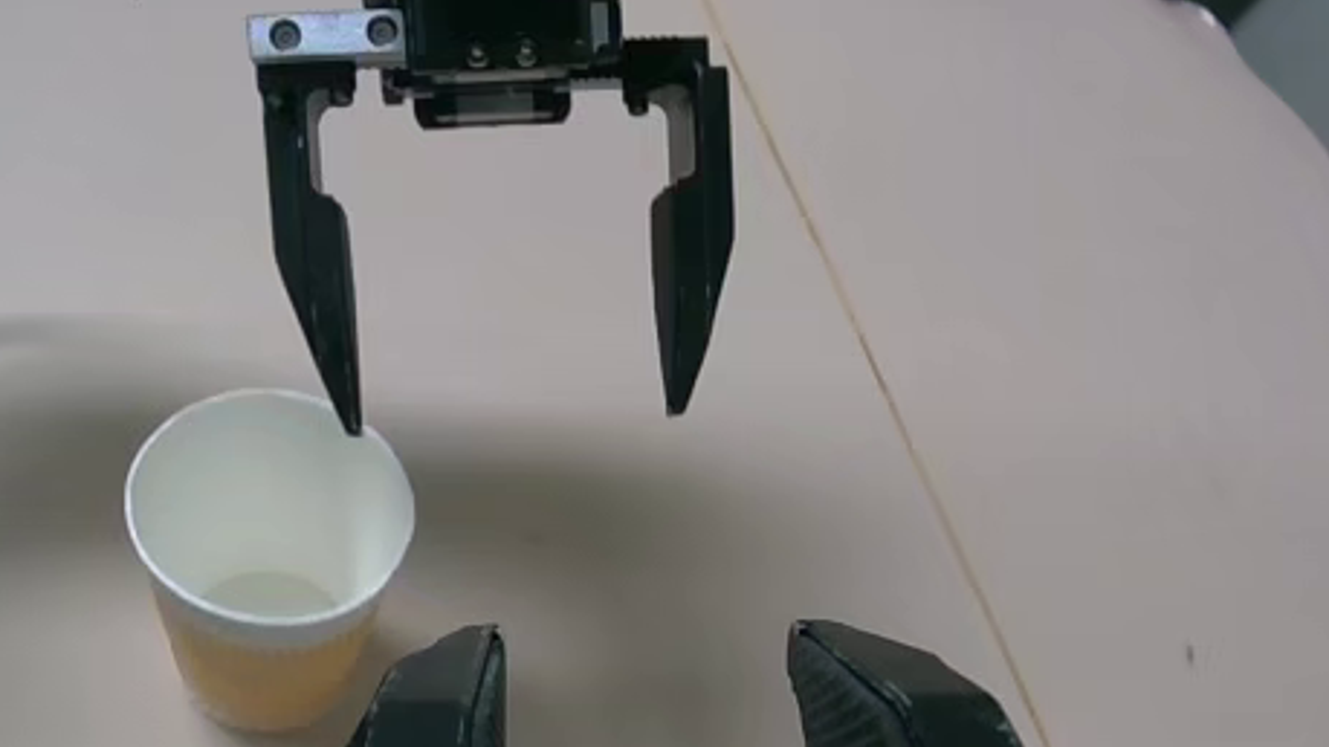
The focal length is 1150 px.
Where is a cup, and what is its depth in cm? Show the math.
Pixel: (267, 513)
Edges: (228, 395), (338, 700)
Size in pixels = √((338 - 228)² + (700 - 395)²) = 324 px
Physical size ≈ 9.6 cm
Depth = focal length × physical size / size in pixels = 1150 × 9.6 / 324 = 34.1 cm
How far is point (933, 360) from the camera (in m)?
0.514
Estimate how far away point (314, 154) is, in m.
0.245
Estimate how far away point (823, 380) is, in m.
0.491
